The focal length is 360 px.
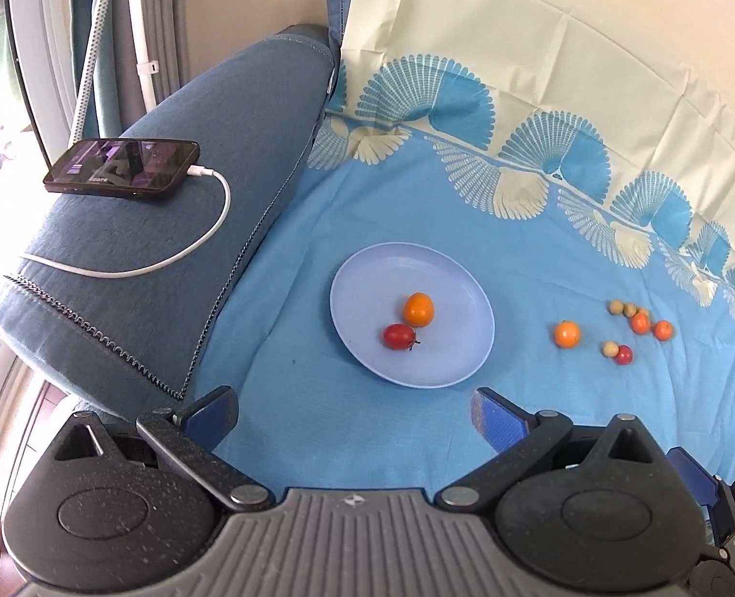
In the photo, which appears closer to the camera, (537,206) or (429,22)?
(429,22)

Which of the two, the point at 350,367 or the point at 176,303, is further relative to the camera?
the point at 350,367

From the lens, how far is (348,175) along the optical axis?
52.4cm

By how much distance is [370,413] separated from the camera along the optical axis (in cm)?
34.0

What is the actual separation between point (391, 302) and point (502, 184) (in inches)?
13.27

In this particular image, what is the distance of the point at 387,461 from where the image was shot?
31.7 cm

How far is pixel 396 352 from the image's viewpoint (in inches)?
14.89

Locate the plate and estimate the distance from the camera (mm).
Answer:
[469,290], 436 mm

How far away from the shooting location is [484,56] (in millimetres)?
508

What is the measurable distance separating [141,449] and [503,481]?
0.303ft

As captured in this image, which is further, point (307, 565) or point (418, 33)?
point (418, 33)

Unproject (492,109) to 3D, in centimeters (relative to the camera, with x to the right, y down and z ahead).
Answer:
(23.0, -34.5, 56.4)

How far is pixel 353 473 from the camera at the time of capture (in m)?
0.306

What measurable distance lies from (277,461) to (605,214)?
75.3 centimetres

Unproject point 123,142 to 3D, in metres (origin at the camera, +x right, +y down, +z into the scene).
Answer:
(-0.233, -0.152, 0.263)

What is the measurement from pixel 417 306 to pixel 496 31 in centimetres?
51.9

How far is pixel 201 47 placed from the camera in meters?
0.715

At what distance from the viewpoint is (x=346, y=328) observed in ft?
1.241
